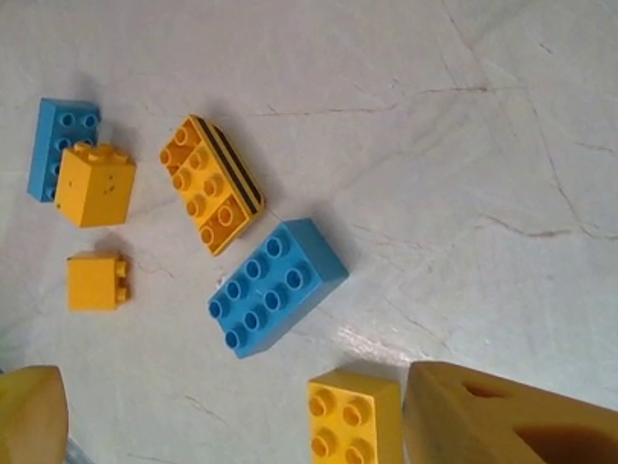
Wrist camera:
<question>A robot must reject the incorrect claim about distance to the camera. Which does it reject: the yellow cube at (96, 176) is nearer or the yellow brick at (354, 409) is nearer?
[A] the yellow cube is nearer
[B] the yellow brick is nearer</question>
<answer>A</answer>
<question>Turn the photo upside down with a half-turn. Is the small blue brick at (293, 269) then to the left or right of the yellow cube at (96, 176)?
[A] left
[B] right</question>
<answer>A</answer>
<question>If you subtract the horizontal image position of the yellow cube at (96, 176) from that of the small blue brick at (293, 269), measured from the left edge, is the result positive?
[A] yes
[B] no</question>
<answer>A</answer>
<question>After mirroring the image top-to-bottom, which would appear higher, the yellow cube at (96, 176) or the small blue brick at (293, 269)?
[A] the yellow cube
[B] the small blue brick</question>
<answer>B</answer>
